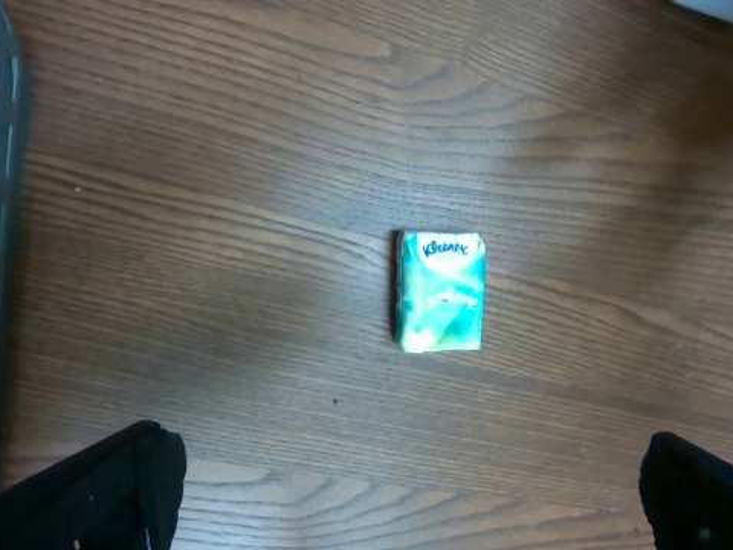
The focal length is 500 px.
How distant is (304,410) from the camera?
1.077ft

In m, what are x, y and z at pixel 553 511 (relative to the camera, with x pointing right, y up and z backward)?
(0.143, -0.180, -0.365)

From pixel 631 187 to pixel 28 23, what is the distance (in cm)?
39.3

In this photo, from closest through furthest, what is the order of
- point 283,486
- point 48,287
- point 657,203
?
point 48,287 < point 283,486 < point 657,203

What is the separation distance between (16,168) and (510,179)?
0.954 feet

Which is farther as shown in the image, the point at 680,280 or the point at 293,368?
the point at 680,280

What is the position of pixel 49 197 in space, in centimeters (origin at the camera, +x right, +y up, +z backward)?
(-17.9, 4.4, -29.5)

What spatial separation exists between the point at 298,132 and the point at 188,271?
4.27 inches

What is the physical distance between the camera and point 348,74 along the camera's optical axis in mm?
314

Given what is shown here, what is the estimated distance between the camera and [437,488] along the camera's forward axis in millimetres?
348

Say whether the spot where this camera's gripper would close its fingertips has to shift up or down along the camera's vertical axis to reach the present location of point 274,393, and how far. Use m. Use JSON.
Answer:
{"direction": "down", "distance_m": 0.042}

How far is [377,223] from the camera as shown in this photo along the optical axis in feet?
1.066

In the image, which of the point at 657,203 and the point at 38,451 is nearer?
the point at 38,451

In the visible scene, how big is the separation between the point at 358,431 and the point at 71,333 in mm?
184

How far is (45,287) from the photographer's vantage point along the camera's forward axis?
0.299 meters

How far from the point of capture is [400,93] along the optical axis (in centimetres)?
32.0

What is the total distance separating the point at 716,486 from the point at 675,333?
35.4 centimetres

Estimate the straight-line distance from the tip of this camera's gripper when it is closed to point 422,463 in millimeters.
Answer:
270

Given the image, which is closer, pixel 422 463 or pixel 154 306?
pixel 154 306

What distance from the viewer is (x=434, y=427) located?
343 mm

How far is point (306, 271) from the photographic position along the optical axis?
321 mm

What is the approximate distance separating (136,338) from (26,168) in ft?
0.367

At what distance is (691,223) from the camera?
36.2cm

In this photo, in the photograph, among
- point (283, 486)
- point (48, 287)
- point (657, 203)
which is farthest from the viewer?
point (657, 203)

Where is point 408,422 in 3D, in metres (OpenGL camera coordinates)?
(0.030, -0.102, -0.340)

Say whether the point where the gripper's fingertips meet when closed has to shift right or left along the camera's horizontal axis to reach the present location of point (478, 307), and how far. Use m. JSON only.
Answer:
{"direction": "right", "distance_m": 0.065}

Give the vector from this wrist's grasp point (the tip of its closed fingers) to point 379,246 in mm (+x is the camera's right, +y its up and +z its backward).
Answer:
(2, 52, -231)
